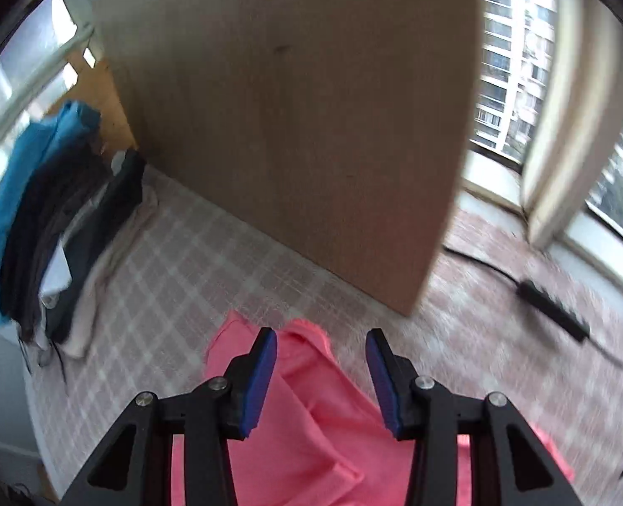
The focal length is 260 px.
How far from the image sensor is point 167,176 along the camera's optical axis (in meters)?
0.334

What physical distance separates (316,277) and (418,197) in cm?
11.3

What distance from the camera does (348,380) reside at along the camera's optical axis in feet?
0.465

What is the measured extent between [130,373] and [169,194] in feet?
0.769

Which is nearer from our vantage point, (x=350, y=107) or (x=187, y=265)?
(x=350, y=107)

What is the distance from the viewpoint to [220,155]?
0.176 metres

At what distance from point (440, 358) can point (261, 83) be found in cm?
18.2

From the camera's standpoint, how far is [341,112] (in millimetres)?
84

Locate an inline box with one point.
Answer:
(549, 305)

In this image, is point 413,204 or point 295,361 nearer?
point 413,204

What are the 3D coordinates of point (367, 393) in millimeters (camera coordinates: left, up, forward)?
(-34, -87, 138)

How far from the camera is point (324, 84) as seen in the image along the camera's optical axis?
0.256ft

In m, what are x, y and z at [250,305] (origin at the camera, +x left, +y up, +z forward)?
(0.048, -0.041, 0.191)

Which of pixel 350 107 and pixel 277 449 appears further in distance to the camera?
pixel 277 449

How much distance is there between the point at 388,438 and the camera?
0.388 feet

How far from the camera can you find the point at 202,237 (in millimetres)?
246

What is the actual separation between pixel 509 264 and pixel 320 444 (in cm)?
18.5

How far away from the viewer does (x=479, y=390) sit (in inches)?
4.62
